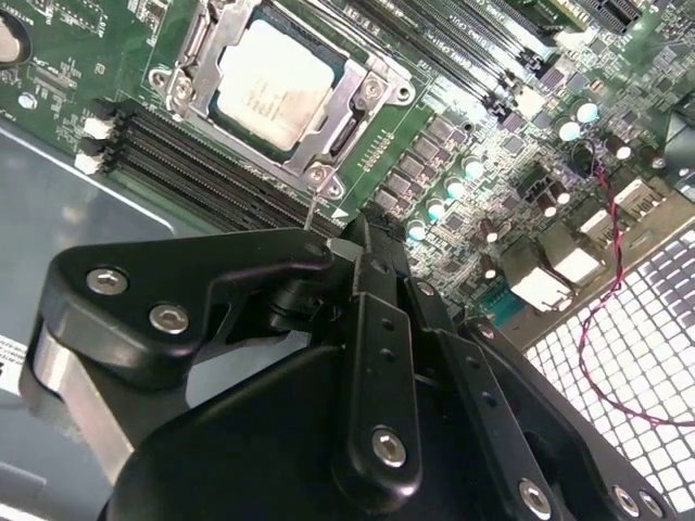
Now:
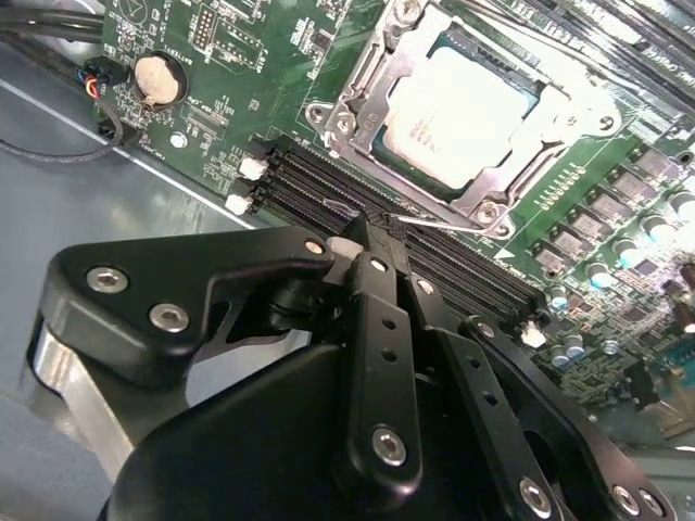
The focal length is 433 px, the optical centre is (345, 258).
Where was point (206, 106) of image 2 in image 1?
[53, 68]
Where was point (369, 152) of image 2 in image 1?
[207, 116]
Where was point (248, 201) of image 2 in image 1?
[97, 161]
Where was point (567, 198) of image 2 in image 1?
[383, 161]
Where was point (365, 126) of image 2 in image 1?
[201, 91]
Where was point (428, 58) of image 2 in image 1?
[247, 29]
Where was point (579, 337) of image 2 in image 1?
hidden
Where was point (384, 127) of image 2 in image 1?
[217, 92]
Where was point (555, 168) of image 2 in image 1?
[369, 134]
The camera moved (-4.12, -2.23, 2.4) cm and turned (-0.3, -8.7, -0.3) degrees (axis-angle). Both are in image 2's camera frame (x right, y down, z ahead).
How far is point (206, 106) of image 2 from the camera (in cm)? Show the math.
In image 1: (53, 68)
Lens distortion: small
With the camera's turn undone = (53, 68) rotated by (0.3, 8.7, 0.3) degrees = (141, 80)
Disparity in x = 141 − 206 = -65 px
Pixels from centre = 141 − 345 = -204 px
Depth = (focal length × move right − pixels from centre × move ahead) / disparity = (433 × (-4.12) − (-204) × 2.4) / (-65) = (-1783.96 − (-489.6)) / (-65) = -1294.36 / (-65) = 19.9 cm
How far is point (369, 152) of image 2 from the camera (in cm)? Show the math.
In image 1: (207, 116)
Lens distortion: small
With the camera's turn undone = (207, 116) rotated by (0.3, 8.7, 0.3) degrees = (277, 118)
Disparity in x = 277 − 369 = -92 px
Pixels from centre = 277 − 345 = -68 px
Depth = (focal length × move right − pixels from centre × move ahead) / disparity = (433 × (-4.12) − (-68) × 2.4) / (-92) = (-1783.96 − (-163.2)) / (-92) = -1620.76 / (-92) = 17.6 cm
